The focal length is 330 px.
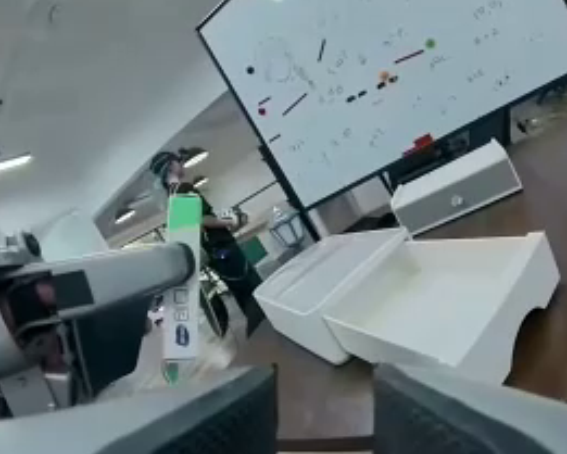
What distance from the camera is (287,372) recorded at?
0.460 m

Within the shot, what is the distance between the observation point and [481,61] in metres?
0.849

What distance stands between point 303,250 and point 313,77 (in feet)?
2.376

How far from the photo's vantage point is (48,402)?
0.176 metres

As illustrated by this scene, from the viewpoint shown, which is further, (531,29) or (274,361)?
(531,29)

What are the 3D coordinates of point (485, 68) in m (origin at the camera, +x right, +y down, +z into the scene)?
(0.632, -0.501, 0.850)

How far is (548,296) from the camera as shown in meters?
0.259

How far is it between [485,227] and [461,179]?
0.365 feet

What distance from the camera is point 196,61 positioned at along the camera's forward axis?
353.1cm

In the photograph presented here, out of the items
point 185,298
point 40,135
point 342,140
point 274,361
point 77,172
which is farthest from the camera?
point 77,172

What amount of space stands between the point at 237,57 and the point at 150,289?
125.4cm

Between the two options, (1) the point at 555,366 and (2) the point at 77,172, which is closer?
(1) the point at 555,366

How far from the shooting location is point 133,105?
3.954 meters

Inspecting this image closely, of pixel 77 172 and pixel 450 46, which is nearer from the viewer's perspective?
pixel 450 46

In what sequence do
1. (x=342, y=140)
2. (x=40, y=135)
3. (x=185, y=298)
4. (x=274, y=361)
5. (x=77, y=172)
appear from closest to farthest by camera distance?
(x=185, y=298)
(x=274, y=361)
(x=342, y=140)
(x=40, y=135)
(x=77, y=172)

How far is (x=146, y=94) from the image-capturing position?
3.848m

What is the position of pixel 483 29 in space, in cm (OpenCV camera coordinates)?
(61.4, -61.7, 80.6)

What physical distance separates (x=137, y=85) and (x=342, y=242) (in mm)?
4165

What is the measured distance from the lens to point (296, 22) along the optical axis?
41.77 inches

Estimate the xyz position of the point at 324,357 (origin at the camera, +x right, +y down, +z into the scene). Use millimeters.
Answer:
(53, 177, 427)

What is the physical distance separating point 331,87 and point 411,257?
0.849m

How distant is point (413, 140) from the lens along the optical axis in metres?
1.044

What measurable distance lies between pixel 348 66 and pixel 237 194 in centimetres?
362.0
